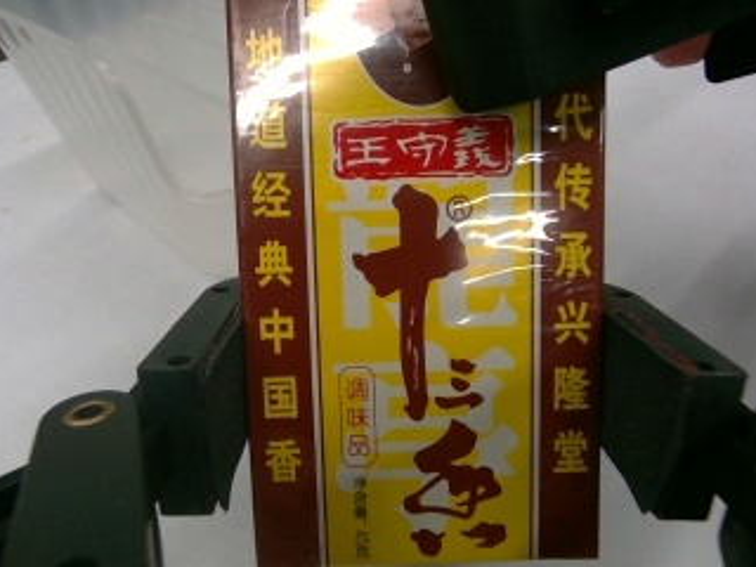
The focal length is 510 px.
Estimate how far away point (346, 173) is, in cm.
7.3
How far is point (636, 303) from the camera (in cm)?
8.1
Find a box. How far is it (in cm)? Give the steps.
Location: (419, 206)
Opposite edges: (242, 282), (601, 282)
Apparent size = 601 - 242 = 359 px
True size ≈ 5.3 cm
Depth = focal length · true size / apparent size = 510 · 5.3 / 359 = 7.5 cm
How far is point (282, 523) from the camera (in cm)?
7.8
